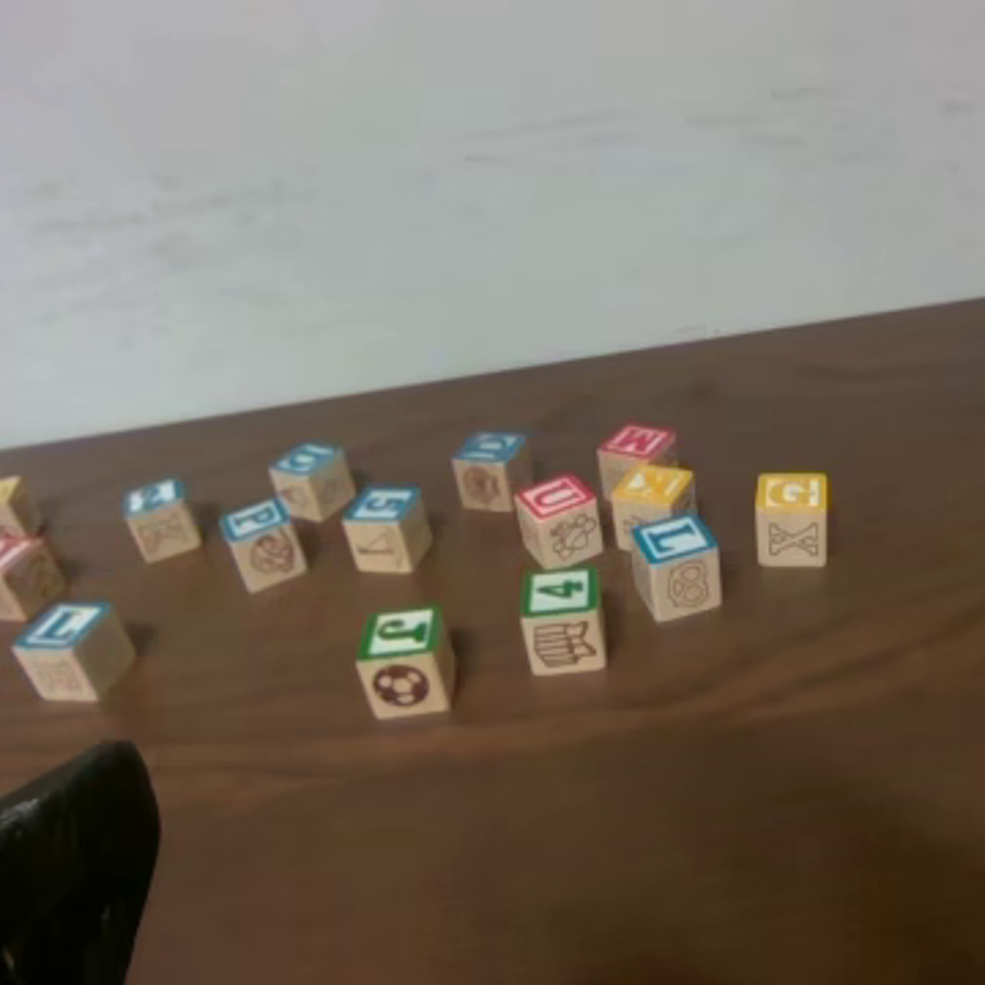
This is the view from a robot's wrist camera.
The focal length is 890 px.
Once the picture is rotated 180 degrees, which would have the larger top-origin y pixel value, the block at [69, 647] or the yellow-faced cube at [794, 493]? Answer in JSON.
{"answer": "the yellow-faced cube"}

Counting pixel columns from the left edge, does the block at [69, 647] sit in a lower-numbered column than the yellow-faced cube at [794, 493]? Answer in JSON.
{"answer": "yes"}

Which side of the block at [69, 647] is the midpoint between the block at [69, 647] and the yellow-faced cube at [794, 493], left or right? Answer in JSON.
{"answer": "right"}

